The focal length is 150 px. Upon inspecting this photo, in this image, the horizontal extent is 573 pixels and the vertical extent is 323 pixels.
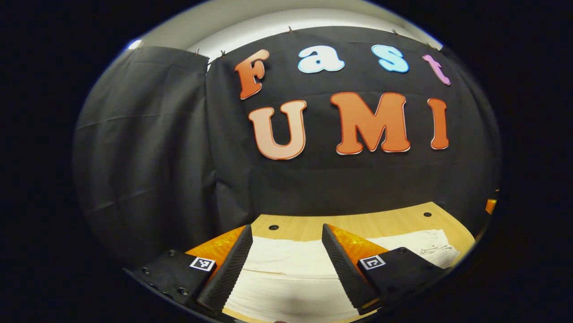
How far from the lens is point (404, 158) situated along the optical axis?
1.832 feet

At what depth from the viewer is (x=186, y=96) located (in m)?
0.713

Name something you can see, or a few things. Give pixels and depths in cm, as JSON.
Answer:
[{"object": "wooden table", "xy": [358, 222], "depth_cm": 65.0}]

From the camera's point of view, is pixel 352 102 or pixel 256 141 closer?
pixel 352 102

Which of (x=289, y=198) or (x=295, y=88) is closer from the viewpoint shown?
(x=295, y=88)

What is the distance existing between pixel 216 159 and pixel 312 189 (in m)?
0.624

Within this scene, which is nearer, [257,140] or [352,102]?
[352,102]

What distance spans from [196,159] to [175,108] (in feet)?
1.355

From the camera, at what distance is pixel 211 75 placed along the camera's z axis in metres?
0.793

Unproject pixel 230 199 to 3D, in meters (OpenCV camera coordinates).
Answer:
(-0.356, 0.273, 0.836)

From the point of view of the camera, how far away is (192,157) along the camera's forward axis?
747 millimetres

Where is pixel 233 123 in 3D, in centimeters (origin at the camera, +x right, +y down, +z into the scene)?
(-33.9, -27.6, 84.4)

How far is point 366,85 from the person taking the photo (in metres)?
0.531

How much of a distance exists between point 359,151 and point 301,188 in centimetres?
38.3

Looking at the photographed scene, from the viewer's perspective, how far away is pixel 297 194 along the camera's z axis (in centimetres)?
80.1

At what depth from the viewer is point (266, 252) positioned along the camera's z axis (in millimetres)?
507

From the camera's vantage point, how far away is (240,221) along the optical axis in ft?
2.696

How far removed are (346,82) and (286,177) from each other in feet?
2.172
